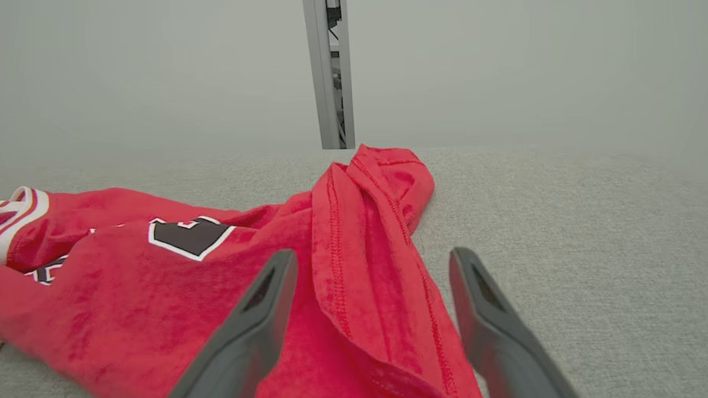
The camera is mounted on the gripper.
Can you tell how far the spot at (293, 55) is from the camera? Tell me briefly.
It's roughly 64.2 centimeters from the lens.
Depth of the garment at (182, 289) from the viewer? Tell me briefly.
The depth is 20.0 centimeters.
Give an estimate of the distance between the spot at (299, 35) and the garment at (182, 289). Tell me briefly.
I get 53.2 centimeters.
Give me the depth of the spot at (123, 390). Tell me briefly.
I'd estimate 16.9 centimeters.
Could you estimate how far the spot at (400, 329) is from the camera? Tell me briefly.
20.3 centimeters from the camera.
In the actual world, the spot at (123, 390) is how far from the spot at (293, 55)? Tell me briefly.
Looks like 57.6 centimeters.
